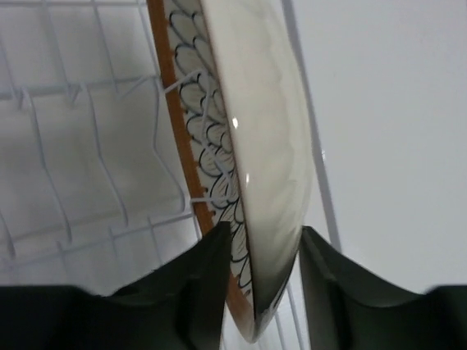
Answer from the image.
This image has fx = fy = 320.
Which half of the frame is the better place to drop a tool that must not touch the part of the rack @ 75,81, right or left?
Answer:
right
If the camera had to dodge the rack @ 75,81, which way should it dodge, right or left?
Answer:
right
